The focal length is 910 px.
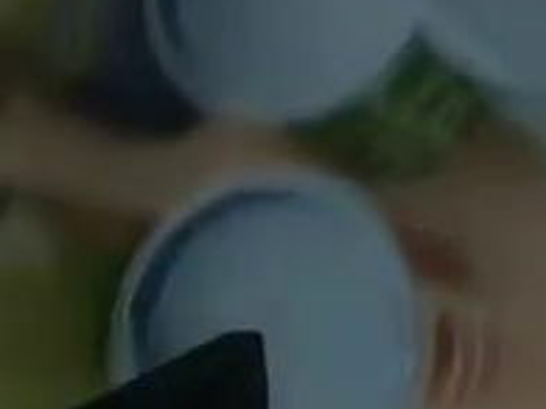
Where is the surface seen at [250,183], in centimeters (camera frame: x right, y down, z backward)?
(-0.3, -0.4, -18.3)

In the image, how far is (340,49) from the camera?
185 mm

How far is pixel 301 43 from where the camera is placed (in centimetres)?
18.9

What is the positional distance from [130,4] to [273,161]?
0.056m

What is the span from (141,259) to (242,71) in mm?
42

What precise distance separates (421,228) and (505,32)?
0.304 ft

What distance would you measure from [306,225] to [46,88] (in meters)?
0.074

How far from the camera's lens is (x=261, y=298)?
18.2 cm

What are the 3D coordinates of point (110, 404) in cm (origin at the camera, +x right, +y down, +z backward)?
(-1.4, 1.9, -9.0)

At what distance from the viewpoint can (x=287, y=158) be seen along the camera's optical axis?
0.807ft

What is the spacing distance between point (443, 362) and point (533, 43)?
0.229 feet

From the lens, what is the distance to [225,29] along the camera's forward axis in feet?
0.645

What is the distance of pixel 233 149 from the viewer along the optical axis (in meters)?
0.254

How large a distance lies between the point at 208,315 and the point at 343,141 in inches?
1.75

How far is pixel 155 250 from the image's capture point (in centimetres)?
18.8

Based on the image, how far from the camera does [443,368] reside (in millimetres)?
176

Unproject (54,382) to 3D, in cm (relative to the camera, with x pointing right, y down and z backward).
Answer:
(-4.0, 3.4, -19.0)

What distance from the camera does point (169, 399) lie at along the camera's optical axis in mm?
90
